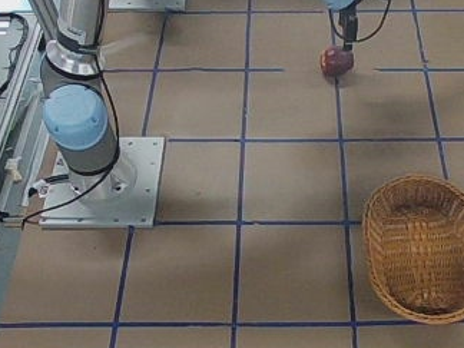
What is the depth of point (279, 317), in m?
1.067
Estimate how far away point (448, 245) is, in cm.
112.4
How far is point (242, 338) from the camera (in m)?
1.046
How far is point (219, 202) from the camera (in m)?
1.210
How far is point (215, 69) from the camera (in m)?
1.419
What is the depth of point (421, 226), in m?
1.147
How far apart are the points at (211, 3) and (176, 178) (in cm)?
64.3
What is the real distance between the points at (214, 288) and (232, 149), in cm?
37.0
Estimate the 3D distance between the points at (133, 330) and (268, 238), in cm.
33.9
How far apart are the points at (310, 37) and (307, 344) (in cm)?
89.2
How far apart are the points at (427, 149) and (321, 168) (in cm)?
26.2
